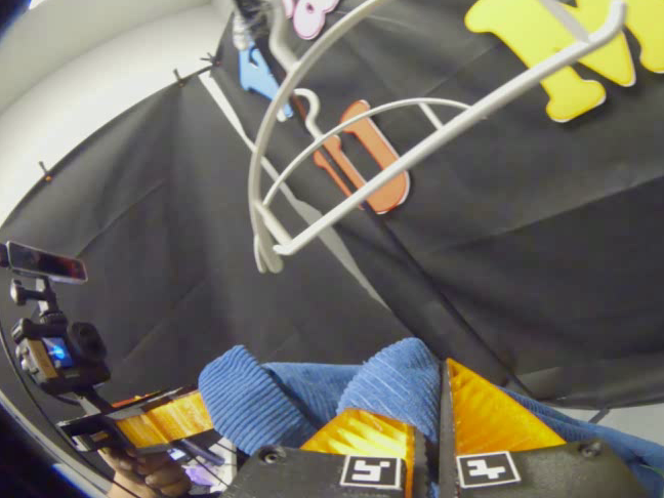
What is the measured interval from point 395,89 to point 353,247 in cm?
57.1

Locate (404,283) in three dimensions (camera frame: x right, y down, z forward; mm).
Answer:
(216, 120, 974)

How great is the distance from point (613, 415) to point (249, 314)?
1.374m

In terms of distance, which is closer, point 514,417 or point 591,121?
point 514,417

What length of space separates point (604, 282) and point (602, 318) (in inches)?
5.42

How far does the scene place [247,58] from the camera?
0.879m

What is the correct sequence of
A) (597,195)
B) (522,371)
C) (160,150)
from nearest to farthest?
(597,195) → (522,371) → (160,150)

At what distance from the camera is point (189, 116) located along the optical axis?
3.214 feet

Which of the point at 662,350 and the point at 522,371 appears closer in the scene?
the point at 662,350

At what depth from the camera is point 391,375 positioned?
0.406 ft

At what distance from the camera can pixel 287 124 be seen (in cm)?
92.6

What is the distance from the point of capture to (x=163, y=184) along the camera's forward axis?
1.091 metres

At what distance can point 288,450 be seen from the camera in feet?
0.252

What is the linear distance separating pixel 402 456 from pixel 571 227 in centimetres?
62.2

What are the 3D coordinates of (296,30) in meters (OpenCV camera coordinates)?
(-0.148, -0.644, 0.693)

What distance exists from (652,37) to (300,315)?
3.902 ft

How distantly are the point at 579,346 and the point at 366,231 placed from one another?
0.724 metres

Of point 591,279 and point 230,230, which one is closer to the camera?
point 591,279

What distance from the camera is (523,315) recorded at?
744 mm

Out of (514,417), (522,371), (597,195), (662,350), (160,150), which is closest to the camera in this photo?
(514,417)

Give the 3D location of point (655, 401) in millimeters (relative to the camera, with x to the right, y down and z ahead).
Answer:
(1001, 627, 566)

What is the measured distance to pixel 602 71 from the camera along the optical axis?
0.291 meters

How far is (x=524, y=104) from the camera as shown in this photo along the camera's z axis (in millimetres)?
433
